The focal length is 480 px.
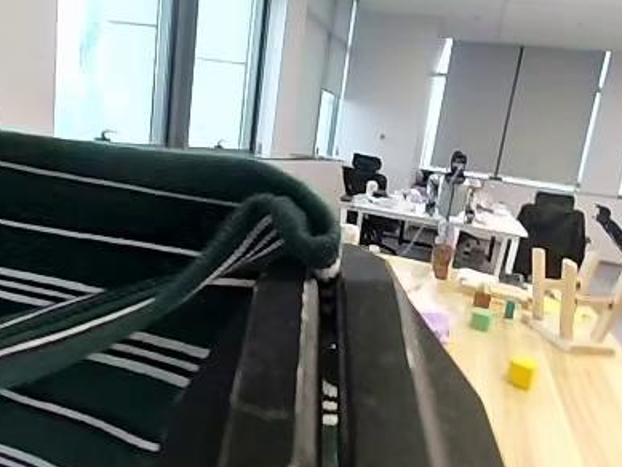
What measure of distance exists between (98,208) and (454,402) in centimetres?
8.3

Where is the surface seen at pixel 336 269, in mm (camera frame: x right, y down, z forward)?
(4, 6, 82)

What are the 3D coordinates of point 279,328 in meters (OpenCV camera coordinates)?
(-0.005, 0.014, 0.069)

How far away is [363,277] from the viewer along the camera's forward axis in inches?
3.14

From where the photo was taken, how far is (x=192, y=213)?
10.0 centimetres

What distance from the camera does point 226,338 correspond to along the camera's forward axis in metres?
0.068

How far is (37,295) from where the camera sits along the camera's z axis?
4.48 inches

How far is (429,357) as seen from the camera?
2.59 inches

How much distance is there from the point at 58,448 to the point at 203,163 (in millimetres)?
82

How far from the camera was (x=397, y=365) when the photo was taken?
2.48 inches

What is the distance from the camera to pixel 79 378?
11.1 cm

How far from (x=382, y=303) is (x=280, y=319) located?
0.016 m

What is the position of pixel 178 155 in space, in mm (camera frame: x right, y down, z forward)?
(-27, -16, 101)

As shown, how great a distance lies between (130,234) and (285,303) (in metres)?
0.048

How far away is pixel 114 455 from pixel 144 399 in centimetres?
2.0

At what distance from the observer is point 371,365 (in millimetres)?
63

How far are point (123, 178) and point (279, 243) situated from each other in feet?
0.133

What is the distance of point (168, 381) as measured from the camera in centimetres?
10.6
